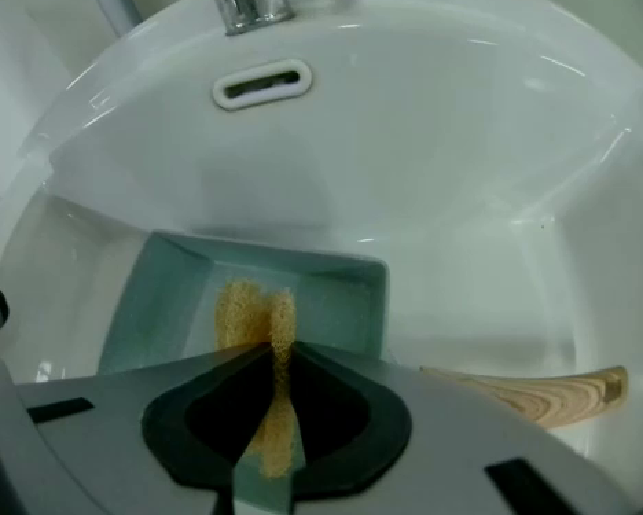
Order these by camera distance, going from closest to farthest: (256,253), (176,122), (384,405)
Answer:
(384,405), (176,122), (256,253)

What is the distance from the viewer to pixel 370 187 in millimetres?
135

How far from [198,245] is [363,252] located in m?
0.137

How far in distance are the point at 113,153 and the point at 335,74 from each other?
0.166 metres

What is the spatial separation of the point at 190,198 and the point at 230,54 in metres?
0.109

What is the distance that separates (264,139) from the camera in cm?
10.6

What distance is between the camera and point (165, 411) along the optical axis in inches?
1.66

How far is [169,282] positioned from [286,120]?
16.4 cm

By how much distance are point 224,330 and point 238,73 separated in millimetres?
137

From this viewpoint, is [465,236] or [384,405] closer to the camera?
[384,405]

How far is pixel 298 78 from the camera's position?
0.081 metres

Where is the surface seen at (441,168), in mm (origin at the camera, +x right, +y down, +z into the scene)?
(79, -55, 121)

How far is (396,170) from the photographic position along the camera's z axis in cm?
12.4

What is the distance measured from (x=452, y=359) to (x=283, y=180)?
17.6 centimetres

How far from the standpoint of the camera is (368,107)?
9.3cm

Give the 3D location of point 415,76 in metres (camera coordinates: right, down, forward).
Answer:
(0.050, -0.086, 0.079)

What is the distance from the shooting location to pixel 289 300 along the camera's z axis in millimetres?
113

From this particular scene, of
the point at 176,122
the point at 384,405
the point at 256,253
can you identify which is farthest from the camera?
the point at 256,253

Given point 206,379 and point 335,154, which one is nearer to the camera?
point 206,379

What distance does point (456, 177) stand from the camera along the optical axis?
12.6cm

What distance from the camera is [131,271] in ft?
0.428

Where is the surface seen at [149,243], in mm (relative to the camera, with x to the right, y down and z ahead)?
(-149, -10, 142)

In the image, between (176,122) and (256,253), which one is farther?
(256,253)
